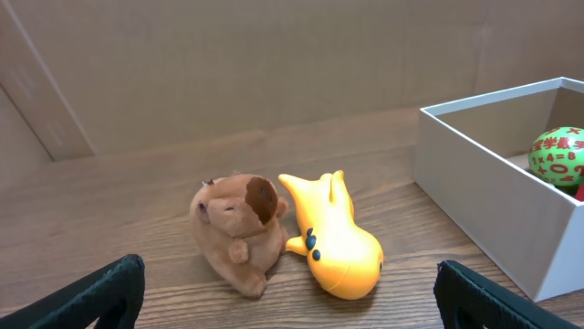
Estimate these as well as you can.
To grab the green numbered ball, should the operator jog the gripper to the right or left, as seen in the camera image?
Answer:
right
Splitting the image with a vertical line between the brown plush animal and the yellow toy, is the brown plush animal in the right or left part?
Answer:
left
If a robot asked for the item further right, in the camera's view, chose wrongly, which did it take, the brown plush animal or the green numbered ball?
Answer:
the brown plush animal
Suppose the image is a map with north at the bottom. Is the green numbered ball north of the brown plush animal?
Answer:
no
